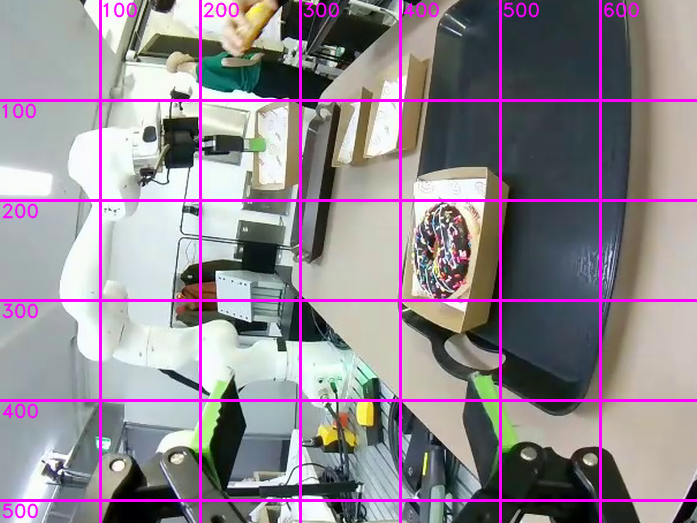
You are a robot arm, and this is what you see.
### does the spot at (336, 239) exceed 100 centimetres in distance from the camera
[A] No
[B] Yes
A

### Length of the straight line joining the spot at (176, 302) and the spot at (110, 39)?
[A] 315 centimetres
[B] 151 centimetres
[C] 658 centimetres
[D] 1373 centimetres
A

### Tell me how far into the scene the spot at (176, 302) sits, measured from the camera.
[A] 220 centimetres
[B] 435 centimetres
B

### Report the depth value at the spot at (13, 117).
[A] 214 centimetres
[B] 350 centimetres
A

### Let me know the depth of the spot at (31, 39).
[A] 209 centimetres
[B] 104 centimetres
A

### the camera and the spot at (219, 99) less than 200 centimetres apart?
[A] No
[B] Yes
A

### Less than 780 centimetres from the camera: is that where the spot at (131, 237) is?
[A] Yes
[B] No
A

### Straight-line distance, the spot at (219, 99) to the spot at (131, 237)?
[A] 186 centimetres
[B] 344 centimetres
A

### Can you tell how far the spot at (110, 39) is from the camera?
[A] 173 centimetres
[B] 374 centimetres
B

